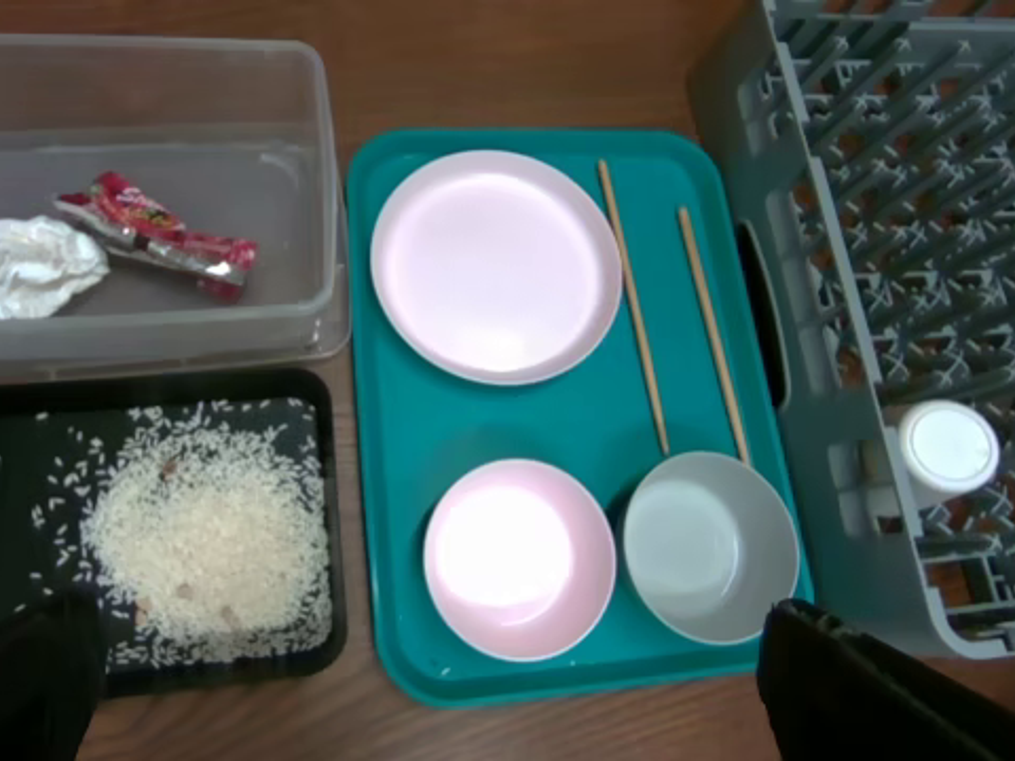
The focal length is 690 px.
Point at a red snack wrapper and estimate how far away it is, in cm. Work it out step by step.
Location: (130, 223)
Edges: (74, 193), (244, 278)
Span in the image = sqrt((244 - 74)^2 + (278 - 193)^2) = 190 px
Physical span ≈ 13.3 cm
Depth = focal length * physical span / span in the image = 690 * 13.3 / 190 = 48.3 cm
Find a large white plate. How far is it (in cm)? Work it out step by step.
Location: (497, 261)
Edges: (373, 267), (620, 267)
Span in the image = 620 - 373 = 247 px
Physical span ≈ 18.3 cm
Depth = focal length * physical span / span in the image = 690 * 18.3 / 247 = 51.1 cm
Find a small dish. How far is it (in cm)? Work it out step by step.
Location: (521, 552)
Edges: (519, 459), (519, 660)
Span in the image = 660 - 459 = 201 px
Physical span ≈ 12.1 cm
Depth = focal length * physical span / span in the image = 690 * 12.1 / 201 = 41.5 cm
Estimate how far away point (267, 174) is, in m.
0.52
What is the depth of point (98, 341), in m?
0.40
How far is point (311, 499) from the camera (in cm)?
45.5
